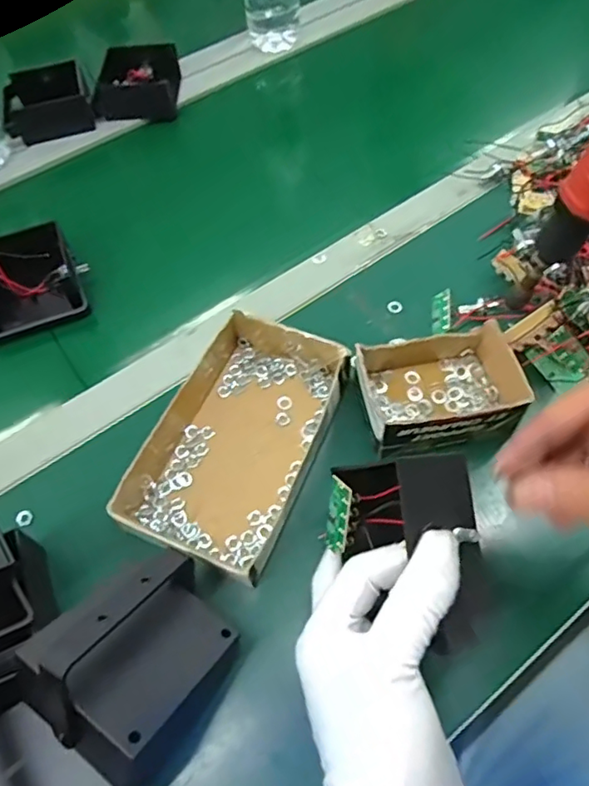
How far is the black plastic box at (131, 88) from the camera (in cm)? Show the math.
Endpoints: (96, 83), (180, 83)
Real span ~ 9.8 cm
Apparent span = 180 - 96 = 84 px
Focal length ~ 570 px
Depth = focal length * real span / apparent span = 570 * 9.8 / 84 = 66.5 cm
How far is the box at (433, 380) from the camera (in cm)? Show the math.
Endpoints: (364, 402), (525, 373)
Real span ~ 11.8 cm
Apparent span = sqrt((525 - 364)**2 + (402 - 373)**2) = 164 px
Depth = focal length * real span / apparent span = 570 * 11.8 / 164 = 41.0 cm
